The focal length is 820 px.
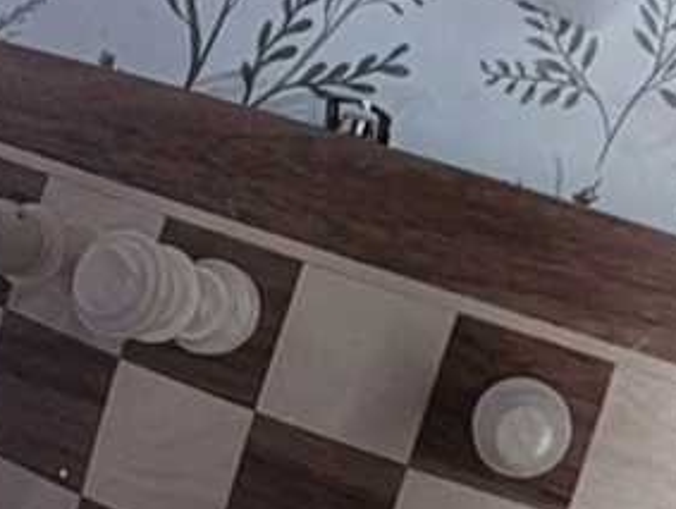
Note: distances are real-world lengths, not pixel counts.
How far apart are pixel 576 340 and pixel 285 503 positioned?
0.06m

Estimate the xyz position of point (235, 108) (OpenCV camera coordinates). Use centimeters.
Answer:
(-2.1, -2.9, 16.2)

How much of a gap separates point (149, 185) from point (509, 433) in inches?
3.40

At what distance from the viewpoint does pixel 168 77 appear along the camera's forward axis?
0.19 meters

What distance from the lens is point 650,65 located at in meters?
0.17

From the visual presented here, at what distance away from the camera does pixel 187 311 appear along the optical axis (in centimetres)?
12.5

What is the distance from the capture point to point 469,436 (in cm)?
14.3

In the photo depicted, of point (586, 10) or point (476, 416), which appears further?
point (586, 10)

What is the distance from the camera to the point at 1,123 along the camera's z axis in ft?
0.57

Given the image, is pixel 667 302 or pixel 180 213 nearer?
pixel 667 302

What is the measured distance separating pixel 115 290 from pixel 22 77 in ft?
0.29

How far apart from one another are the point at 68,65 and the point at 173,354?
2.71 inches

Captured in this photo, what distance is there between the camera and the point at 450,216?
15.0cm

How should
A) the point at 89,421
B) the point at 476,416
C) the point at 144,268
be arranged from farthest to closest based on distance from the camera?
the point at 89,421 > the point at 476,416 > the point at 144,268

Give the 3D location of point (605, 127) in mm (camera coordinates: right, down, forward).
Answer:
(58, -28, 171)

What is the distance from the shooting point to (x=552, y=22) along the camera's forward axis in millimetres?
177

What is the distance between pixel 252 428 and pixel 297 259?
0.109 ft

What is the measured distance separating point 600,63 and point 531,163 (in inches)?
1.13

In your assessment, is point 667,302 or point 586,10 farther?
point 586,10

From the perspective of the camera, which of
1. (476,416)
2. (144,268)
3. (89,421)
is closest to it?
(144,268)

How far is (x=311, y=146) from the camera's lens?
158 mm

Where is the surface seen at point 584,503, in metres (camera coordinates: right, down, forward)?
(0.043, 0.045, 0.137)

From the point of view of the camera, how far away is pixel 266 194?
0.519 ft
